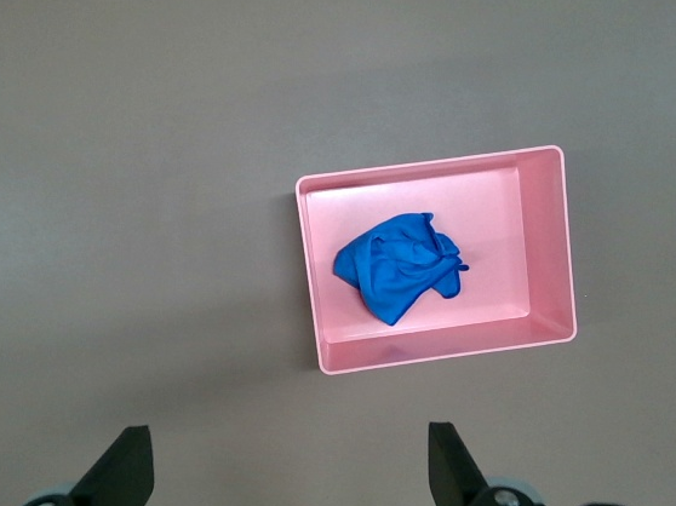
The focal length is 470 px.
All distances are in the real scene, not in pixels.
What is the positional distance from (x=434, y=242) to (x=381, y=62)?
10.07 inches

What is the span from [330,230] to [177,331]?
0.259 m

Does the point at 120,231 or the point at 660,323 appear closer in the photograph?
the point at 120,231

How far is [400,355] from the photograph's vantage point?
2.022 feet

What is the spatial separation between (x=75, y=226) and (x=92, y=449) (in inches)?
12.82

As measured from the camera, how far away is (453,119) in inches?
25.78

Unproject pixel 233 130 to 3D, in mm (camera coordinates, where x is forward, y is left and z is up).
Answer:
(637, 143, 168)

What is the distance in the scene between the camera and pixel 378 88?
645 mm

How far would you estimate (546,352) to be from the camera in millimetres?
692

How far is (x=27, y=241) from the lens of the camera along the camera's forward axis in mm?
632

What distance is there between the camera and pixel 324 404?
67.8 centimetres

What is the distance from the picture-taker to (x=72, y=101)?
62.1cm

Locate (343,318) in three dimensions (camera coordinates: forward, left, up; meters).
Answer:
(0.669, -0.007, -0.094)

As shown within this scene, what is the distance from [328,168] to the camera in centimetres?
65.0

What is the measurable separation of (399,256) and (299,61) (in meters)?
0.296

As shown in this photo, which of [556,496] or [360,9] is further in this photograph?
[556,496]

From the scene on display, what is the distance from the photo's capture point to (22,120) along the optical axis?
0.619 m

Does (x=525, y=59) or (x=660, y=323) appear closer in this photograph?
(x=525, y=59)

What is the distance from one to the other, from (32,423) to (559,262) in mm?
768

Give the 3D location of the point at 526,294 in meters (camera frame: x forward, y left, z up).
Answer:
(0.684, -0.272, -0.061)

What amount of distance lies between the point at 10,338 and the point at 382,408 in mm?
542
